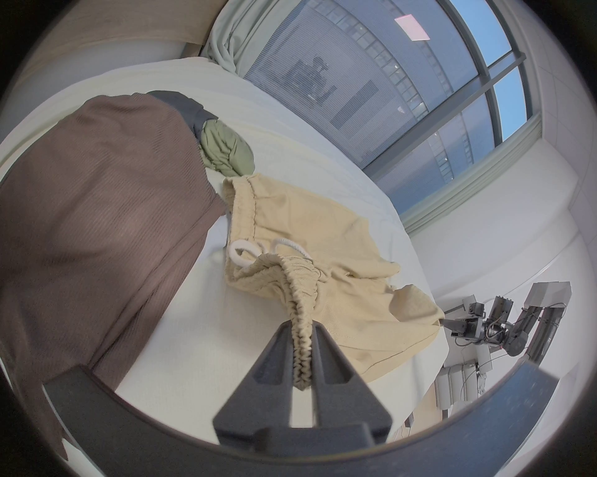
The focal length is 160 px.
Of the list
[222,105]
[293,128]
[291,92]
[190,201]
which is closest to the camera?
[190,201]

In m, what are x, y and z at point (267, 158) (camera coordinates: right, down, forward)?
(-0.072, -0.193, 0.353)

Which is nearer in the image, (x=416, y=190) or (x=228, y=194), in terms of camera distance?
(x=228, y=194)

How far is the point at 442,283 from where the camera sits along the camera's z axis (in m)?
1.548

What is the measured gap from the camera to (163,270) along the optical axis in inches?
4.44

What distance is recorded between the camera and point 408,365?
0.999ft

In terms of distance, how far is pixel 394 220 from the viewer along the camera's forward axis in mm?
1063

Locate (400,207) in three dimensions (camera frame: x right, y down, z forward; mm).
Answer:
(1204, -383, 1686)

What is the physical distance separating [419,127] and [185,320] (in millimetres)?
1787

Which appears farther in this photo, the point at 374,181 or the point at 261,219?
the point at 374,181

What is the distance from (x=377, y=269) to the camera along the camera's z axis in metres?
0.328

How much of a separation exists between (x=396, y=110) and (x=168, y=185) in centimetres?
159.7

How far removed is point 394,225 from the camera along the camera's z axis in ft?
3.164

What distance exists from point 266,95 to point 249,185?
36.95 inches

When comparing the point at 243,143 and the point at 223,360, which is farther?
the point at 243,143

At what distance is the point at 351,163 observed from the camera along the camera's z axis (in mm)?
1109

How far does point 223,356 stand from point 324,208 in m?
0.296

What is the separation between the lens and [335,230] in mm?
340

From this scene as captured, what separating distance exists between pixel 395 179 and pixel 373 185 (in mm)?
392

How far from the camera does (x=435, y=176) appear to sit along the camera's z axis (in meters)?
1.346

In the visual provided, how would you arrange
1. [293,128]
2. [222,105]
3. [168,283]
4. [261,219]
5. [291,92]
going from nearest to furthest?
[168,283] → [261,219] → [222,105] → [293,128] → [291,92]

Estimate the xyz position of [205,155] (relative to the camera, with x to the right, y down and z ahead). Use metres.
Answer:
(-0.150, -0.136, 0.220)

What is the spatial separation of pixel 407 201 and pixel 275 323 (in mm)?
2006
